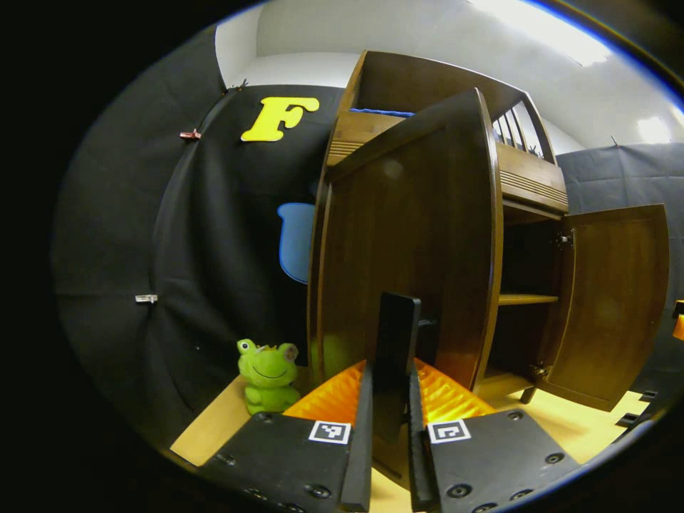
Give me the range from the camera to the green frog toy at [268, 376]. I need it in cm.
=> Around 44.8 centimeters
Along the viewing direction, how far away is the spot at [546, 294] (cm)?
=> Around 40.0 centimeters
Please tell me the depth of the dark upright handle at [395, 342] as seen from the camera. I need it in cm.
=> Around 12.0 centimeters
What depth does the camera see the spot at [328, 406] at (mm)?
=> Around 83 millimeters
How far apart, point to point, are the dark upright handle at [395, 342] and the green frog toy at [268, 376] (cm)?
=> Around 46.8 centimeters
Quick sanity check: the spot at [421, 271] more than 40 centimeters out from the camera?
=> Nope
